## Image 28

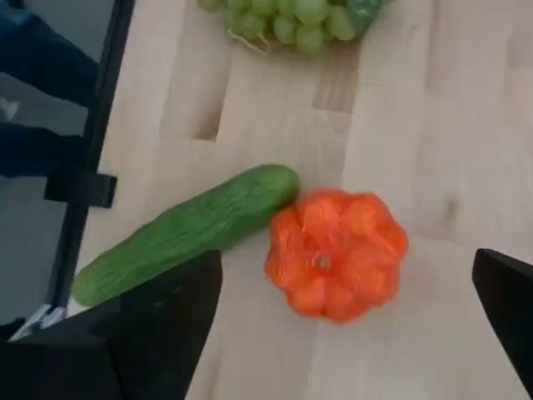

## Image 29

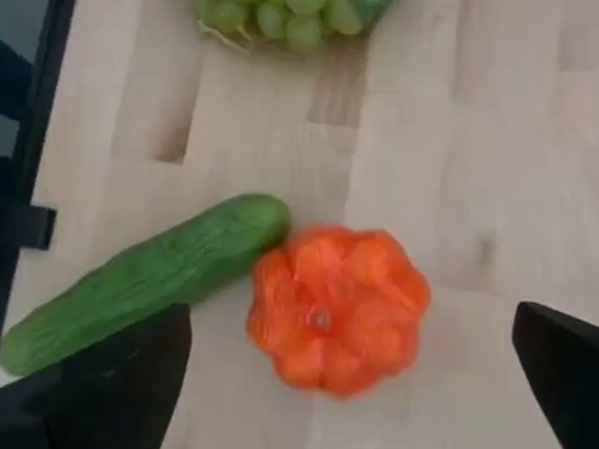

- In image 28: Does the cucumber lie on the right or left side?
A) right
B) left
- B
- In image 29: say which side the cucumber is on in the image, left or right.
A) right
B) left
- B
